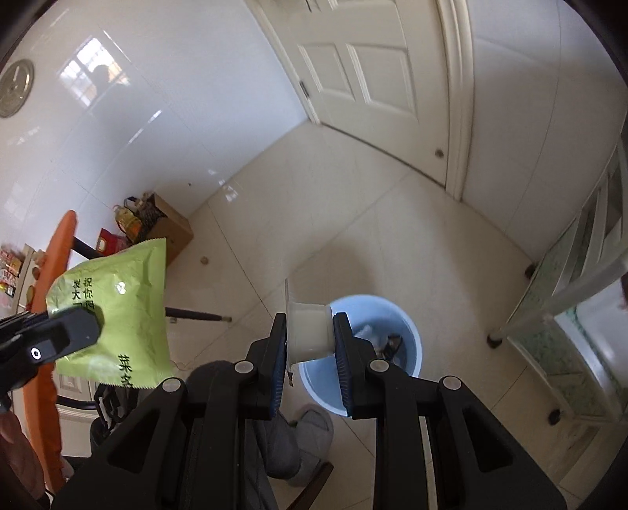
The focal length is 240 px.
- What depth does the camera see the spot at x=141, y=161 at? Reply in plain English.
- The spot at x=141, y=161 lies at roughly 93.3 cm from the camera.
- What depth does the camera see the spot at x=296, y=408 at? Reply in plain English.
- The spot at x=296, y=408 lies at roughly 67.6 cm from the camera.
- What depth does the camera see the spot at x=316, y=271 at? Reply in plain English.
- The spot at x=316, y=271 lies at roughly 86.3 cm from the camera.
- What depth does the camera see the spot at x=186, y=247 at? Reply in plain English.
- The spot at x=186, y=247 lies at roughly 119.8 cm from the camera.
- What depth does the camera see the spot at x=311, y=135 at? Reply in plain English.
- The spot at x=311, y=135 lies at roughly 123.9 cm from the camera.
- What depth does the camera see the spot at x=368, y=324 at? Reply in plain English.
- The spot at x=368, y=324 lies at roughly 62.4 cm from the camera.
